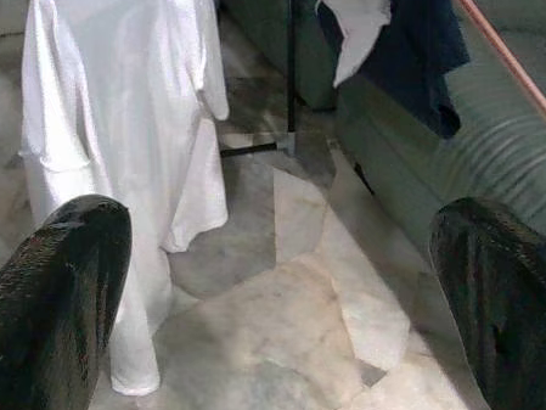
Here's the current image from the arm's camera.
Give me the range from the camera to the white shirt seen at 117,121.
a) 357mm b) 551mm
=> b)
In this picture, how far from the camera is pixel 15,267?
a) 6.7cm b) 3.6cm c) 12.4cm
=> a)
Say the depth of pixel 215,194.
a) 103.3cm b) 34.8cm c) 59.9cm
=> a)
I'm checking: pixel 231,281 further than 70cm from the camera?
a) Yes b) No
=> a)
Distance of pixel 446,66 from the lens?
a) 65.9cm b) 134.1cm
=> a)
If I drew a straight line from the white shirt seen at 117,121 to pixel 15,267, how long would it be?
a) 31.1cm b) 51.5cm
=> b)
